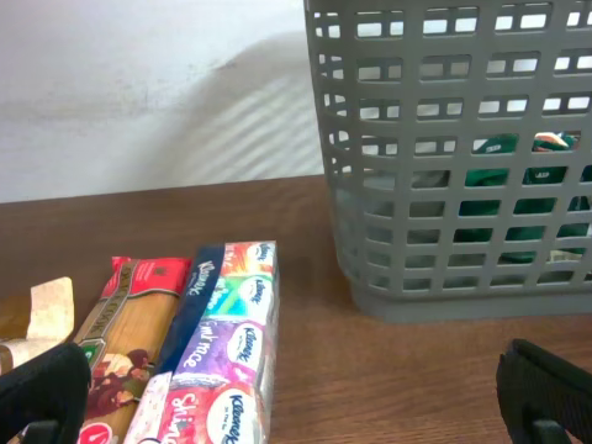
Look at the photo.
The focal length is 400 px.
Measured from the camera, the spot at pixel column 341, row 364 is 30.6 centimetres away.
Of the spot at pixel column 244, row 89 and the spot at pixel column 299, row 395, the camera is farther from the spot at pixel column 244, row 89.
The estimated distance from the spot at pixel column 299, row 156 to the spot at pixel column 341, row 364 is 37.3 centimetres.
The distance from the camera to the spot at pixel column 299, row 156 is 61.3 centimetres.
